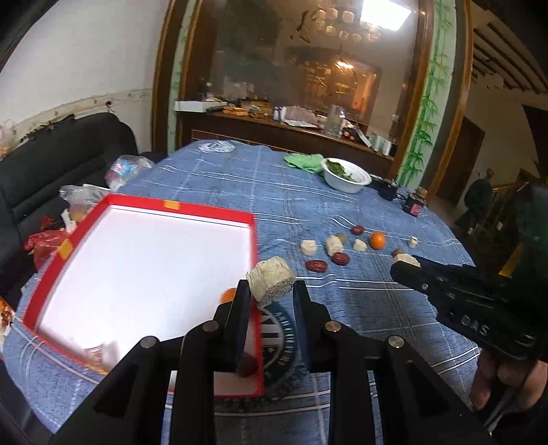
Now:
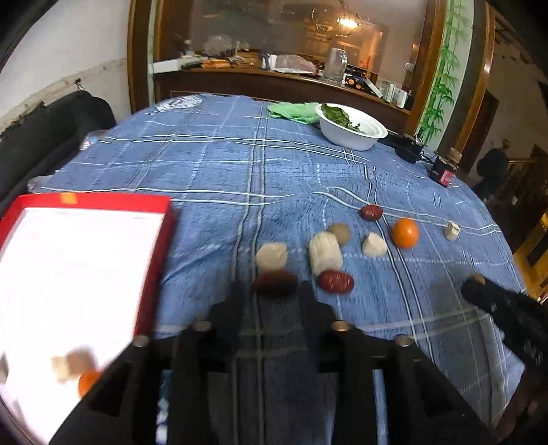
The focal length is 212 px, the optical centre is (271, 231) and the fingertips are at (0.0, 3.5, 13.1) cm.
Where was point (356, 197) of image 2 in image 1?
[348, 222]
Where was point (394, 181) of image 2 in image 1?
[373, 213]
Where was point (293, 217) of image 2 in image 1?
[315, 229]
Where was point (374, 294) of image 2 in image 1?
[360, 267]
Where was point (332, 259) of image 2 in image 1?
[338, 247]
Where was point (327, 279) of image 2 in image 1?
[337, 256]
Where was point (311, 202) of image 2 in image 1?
[324, 223]
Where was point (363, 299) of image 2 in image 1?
[355, 268]
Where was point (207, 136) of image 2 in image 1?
[249, 178]
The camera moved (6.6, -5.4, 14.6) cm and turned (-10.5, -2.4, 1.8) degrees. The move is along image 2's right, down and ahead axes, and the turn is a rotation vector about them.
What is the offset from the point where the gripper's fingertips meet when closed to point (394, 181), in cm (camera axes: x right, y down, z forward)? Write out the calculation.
Match in image 1: (373, 213)
Lens distortion: too large to triangulate
Depth ≈ 25.4 cm
Right of the camera ≈ 17.2 cm
Down from the camera ≈ -7.1 cm
Offset = (right, down, depth) - fingertips = (17.2, -7.1, 25.4) - (0.0, 3.5, 13.1) = (17.2, -10.6, 12.3) cm
Would the fingertips close on that exact spot? no
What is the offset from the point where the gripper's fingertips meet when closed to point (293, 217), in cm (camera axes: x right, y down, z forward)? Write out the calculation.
Match in image 1: (315, 229)
Lens distortion: small
Corrected for the turn = (315, 229) rotated by (10.5, 2.4, -1.8) degrees = (325, 188)
Shift in x = 325 - 293 = 32 px
Pixels from centre = 325 - 271 = 54 px
Depth = (focal length · move right - pixels from centre · move ahead) / shift = (212 · 6.6 - 54 · 14.6) / 32 = (1399.2 - 788.4) / 32 = 610.8 / 32 = 19.1 cm
Right of the camera = (x - centre x) · depth / focal length = (293 - 271) · 19.1 / 212 = 2.0 cm
Down from the camera = (y - centre y) · depth / focal length = (217 - 231) · 19.1 / 212 = -1.3 cm
Offset = (right, down, depth) - fingertips = (2.0, -1.3, 19.1) - (0.0, 3.5, 13.1) = (2.0, -4.8, 6.0) cm
Would the fingertips close on that exact spot? no
